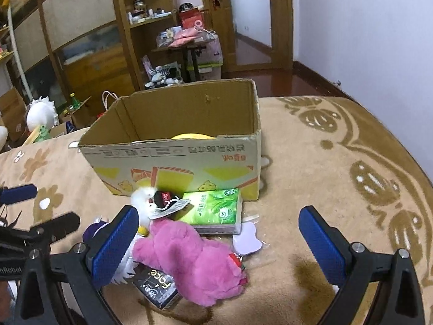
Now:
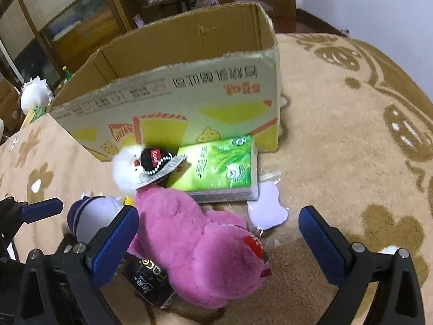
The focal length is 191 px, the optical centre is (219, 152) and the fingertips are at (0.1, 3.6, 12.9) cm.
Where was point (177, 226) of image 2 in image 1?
[185, 245]
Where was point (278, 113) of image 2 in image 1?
[258, 174]
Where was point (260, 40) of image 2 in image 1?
[252, 113]
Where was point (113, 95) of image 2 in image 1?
[142, 149]
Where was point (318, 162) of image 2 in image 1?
[288, 208]
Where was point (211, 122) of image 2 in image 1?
[210, 177]
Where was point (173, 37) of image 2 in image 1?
[183, 101]
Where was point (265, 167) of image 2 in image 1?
[247, 212]
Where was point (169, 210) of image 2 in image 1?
[181, 233]
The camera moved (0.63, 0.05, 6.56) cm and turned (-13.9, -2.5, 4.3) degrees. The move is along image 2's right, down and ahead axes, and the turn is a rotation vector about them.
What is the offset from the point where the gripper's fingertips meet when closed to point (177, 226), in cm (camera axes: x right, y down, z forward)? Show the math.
Match in image 1: (185, 245)
Lens distortion: too large to triangulate
Estimated depth ≈ 10.9 cm
Right of the camera ≈ -2.5 cm
Down from the camera ≈ 4.6 cm
Offset = (right, down, depth) - fingertips = (-2.5, 4.6, 10.9) - (0.1, 3.6, 12.9) = (-2.6, 1.0, -2.0) cm
If I closed now, would that point be between the fingertips? maybe
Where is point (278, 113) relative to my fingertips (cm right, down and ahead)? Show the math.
Match in image 1: (258, 174)
Lens distortion: too large to triangulate
Estimated depth ≈ 14.4 cm
Right of the camera ≈ 4.7 cm
Down from the camera ≈ -3.1 cm
Offset = (right, down, depth) - fingertips = (4.7, -3.1, 14.4) - (0.1, 3.6, 12.9) = (4.6, -6.7, 1.5) cm
If I closed now, would that point be between the fingertips? no
